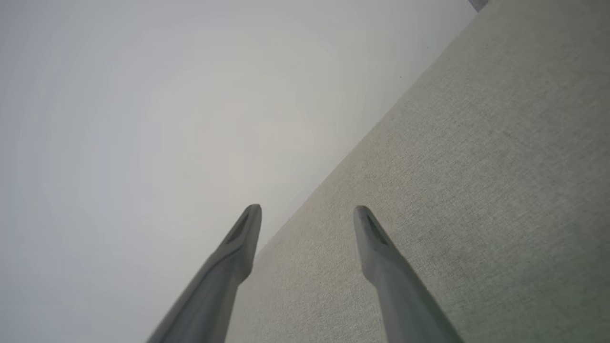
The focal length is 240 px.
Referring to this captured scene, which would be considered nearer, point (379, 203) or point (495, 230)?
point (495, 230)

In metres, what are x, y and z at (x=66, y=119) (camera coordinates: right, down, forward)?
(-0.546, -0.121, 0.519)

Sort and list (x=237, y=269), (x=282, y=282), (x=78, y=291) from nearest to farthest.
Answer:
1. (x=237, y=269)
2. (x=282, y=282)
3. (x=78, y=291)

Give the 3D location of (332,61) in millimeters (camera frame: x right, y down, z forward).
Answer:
(55, -223, 478)

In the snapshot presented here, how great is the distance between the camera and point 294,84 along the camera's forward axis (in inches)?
19.71

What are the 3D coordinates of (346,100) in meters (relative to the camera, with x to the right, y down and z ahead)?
(0.092, -0.157, 0.521)

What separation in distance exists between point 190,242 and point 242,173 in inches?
12.76

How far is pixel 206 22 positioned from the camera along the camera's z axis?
0.437m

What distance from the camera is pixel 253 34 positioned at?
449mm

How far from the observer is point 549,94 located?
160 millimetres

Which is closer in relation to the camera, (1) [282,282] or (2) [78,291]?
(1) [282,282]

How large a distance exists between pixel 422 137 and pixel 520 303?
0.553ft

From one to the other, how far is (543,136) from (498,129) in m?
0.033

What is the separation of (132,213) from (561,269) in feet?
2.779

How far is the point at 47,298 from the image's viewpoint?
2.792ft

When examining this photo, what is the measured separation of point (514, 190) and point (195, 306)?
0.191 meters

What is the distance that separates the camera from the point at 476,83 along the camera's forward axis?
227 mm

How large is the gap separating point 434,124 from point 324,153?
35.1cm

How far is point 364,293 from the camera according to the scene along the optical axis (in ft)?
0.712

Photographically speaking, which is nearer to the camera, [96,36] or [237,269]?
[237,269]

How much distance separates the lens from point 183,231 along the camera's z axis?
719 mm

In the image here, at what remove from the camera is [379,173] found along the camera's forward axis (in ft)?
0.937

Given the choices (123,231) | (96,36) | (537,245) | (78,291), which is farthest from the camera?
(78,291)
